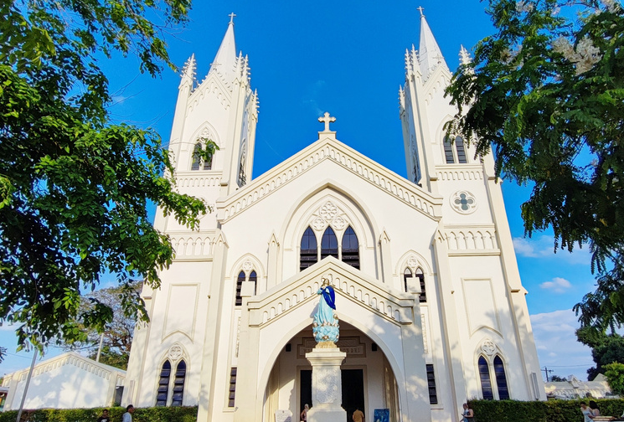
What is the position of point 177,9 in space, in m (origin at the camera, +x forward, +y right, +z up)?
(7.19, -2.20, 3.29)

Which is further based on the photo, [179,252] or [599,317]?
[179,252]

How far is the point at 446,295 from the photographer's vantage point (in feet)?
49.9

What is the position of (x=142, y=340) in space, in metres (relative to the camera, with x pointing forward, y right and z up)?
(16.46, -6.25, -4.78)

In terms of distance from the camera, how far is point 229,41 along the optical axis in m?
29.8

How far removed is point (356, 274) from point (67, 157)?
27.9 ft

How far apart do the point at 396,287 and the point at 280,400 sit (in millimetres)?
5497

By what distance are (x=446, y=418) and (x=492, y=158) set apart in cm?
1163

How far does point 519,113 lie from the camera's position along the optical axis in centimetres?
475

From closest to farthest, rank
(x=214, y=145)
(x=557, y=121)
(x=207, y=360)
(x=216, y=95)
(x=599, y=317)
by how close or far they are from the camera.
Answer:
(x=557, y=121) → (x=599, y=317) → (x=214, y=145) → (x=207, y=360) → (x=216, y=95)

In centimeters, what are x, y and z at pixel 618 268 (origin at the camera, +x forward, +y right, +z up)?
(756, 537, -101)

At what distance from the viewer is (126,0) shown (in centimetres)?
619

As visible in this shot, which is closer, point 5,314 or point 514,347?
point 5,314

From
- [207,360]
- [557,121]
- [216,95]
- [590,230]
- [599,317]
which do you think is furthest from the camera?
[216,95]

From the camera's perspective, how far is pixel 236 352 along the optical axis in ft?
48.7

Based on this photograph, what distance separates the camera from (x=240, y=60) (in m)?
26.9

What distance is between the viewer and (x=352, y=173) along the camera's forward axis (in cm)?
1846

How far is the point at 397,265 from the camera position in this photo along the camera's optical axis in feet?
53.5

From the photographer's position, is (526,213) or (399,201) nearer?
(526,213)

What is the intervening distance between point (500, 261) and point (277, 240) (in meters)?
8.69

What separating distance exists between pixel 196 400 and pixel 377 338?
7116mm

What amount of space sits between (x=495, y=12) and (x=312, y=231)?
1188cm

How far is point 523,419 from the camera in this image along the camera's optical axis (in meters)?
13.3
